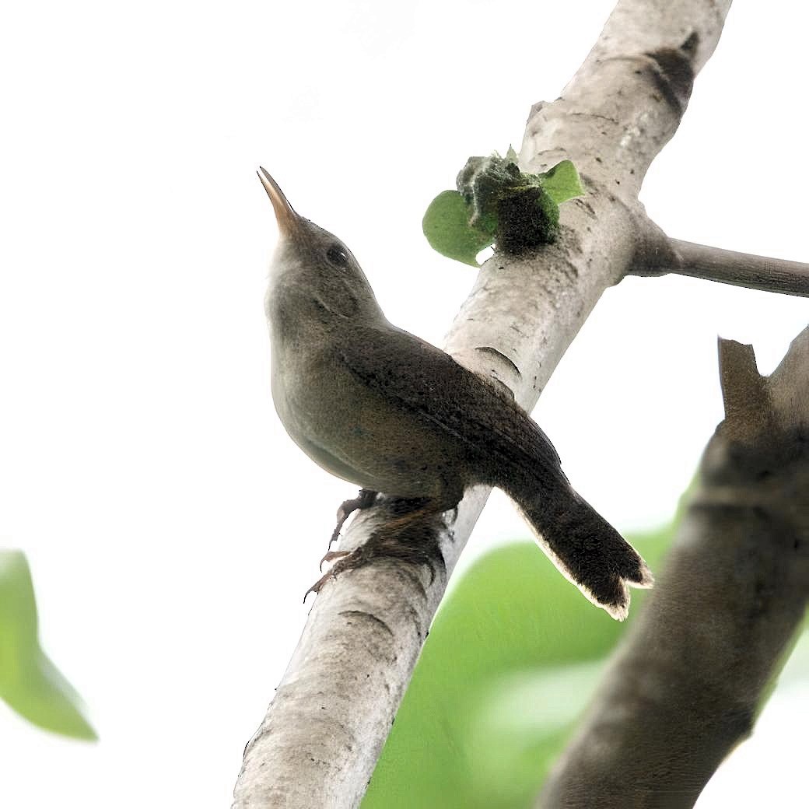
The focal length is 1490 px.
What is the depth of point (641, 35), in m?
0.364
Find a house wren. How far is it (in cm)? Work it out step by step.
Position in the image: (414, 411)
Edges: (259, 175), (628, 599)
Size in the image = sqrt((628 - 259)^2 + (599 - 175)^2) = 562 px
Physical size: about 10.3 cm
Depth = focal length * physical size / size in the image = 1490 * 10.3 / 562 = 27.3 cm
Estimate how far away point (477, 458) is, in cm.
27.2
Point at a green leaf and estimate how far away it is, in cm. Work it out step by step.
Position in the image: (454, 229)
Edges: (432, 201), (478, 265)
Size in the image = sqrt((478 - 432)^2 + (265 - 201)^2) = 79 px
Physical size: about 1.8 cm
Depth = focal length * physical size / size in the image = 1490 * 1.8 / 79 = 33.9 cm
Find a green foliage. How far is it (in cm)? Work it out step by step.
Position in the image: (499, 207)
Edges: (424, 231), (579, 181)
Size in the image = sqrt((579 - 424)^2 + (231 - 181)^2) = 163 px
Physical size: about 3.5 cm
Depth = focal length * physical size / size in the image = 1490 * 3.5 / 163 = 32.0 cm
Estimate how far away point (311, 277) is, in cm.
29.5
